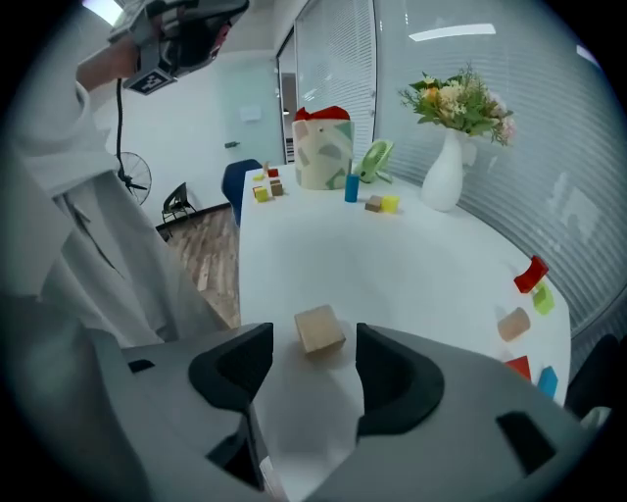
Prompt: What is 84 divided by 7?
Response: 12

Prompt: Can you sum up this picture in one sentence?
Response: A gripper is held over a white table scattered with small coloured blocks, with a vase of flowers and a patterned round container further back.

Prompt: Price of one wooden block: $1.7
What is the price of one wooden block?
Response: $1.7

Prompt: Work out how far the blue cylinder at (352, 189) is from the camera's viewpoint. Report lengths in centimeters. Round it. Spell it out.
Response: Thirty-one centimetres.

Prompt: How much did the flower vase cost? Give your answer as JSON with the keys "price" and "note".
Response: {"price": null, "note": "The photo doesn't show what the vase cost."}

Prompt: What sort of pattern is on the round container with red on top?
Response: Irregular coloured patches on a pale background

